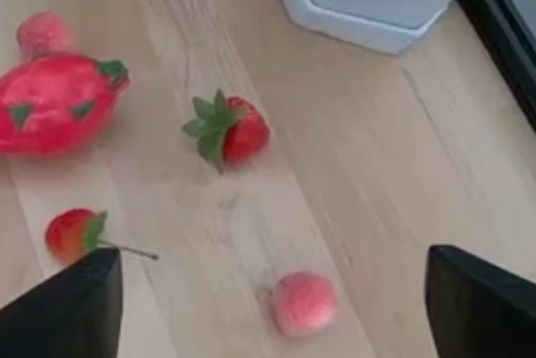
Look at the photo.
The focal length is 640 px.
If a divider is placed between the large red fruit at (46,109) and the strawberry at (228,127), on which side of it in the image does the strawberry at (228,127) end up, right or left?
[A] right
[B] left
Answer:
A
Suppose the pink ball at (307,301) and the large red fruit at (46,109) swapped spots. In the image, which side of the large red fruit at (46,109) would the pink ball then be on: left or right?
[A] right
[B] left
Answer:
B
In image coordinates where y increases downward, which object has the bigger y value: the strawberry at (228,127) or the pink ball?
[A] the pink ball
[B] the strawberry
Answer:
A
